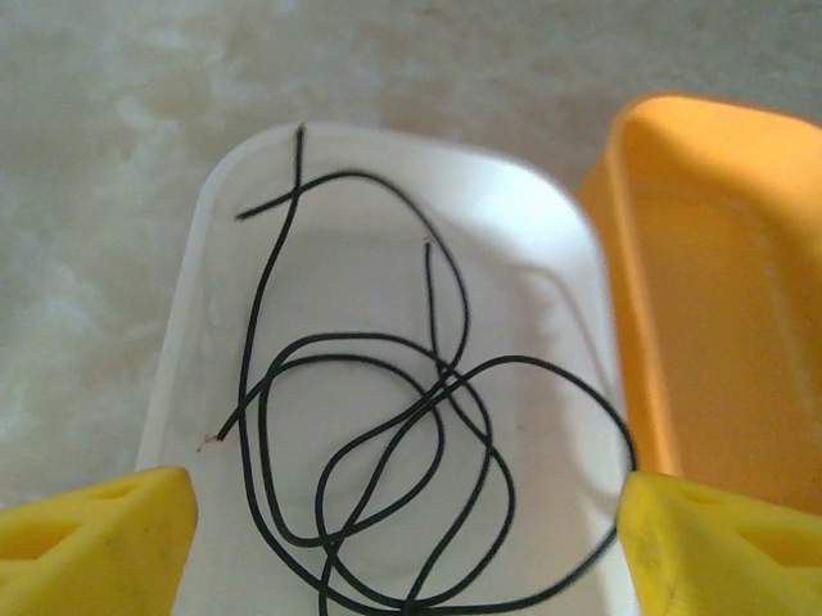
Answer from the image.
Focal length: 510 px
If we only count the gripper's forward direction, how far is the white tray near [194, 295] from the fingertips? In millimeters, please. 94mm along the approach axis.
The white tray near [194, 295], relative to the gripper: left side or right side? Left, judging by the image.
